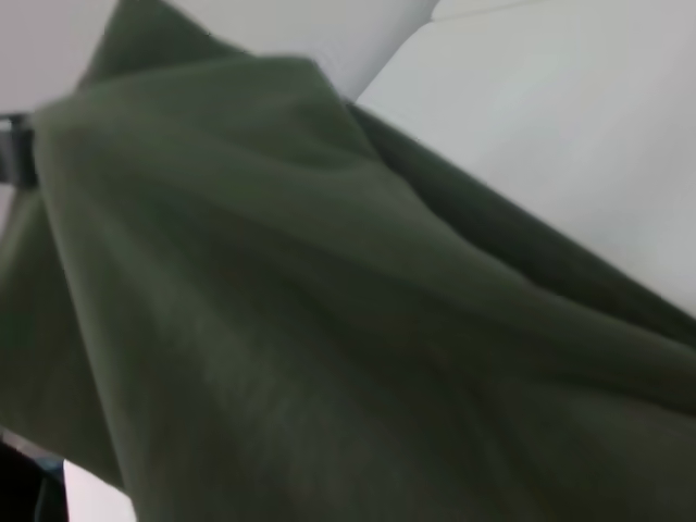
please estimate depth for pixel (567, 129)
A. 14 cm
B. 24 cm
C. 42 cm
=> C
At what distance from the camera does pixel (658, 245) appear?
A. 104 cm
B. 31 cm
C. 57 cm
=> B
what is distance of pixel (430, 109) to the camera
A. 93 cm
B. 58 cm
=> B
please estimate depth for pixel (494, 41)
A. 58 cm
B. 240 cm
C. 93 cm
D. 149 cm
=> A
